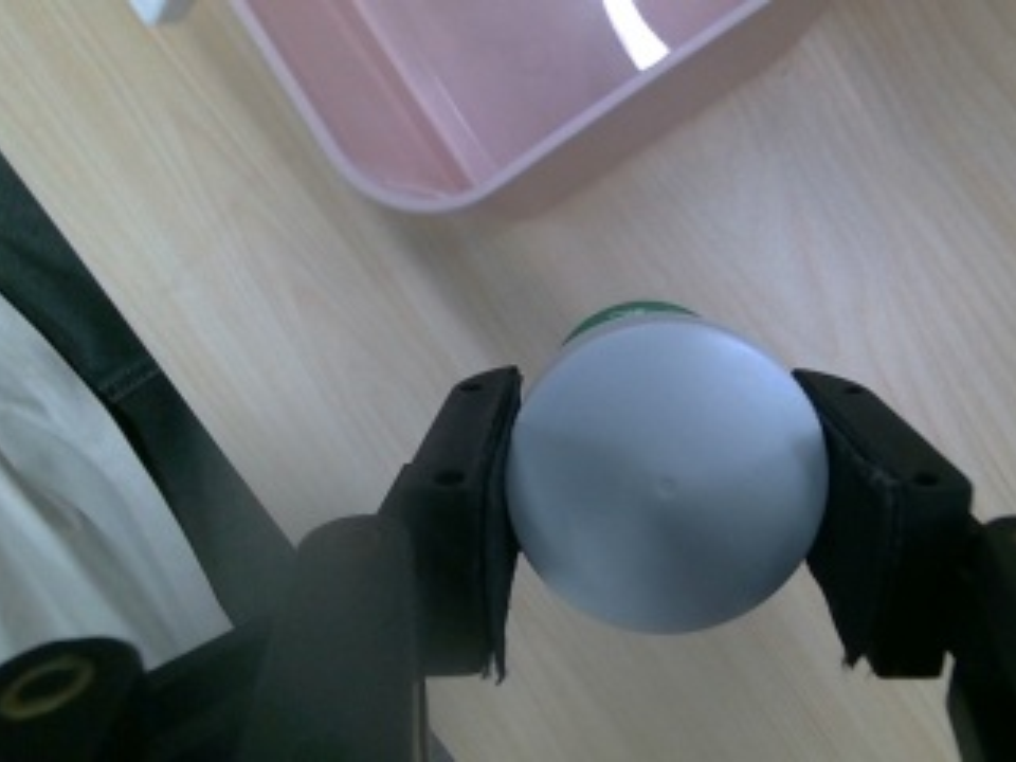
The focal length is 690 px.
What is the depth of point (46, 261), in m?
0.339
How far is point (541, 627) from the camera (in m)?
0.307
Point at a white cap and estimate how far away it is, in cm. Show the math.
Pixel: (665, 474)
Opposite edges: (509, 473), (827, 473)
Size in the image = 827 - 509 = 318 px
Actual size ≈ 4.0 cm
Distance from the camera = focal length * actual size / size in the image = 690 * 4.0 / 318 = 8.7 cm
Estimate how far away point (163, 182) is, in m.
0.280
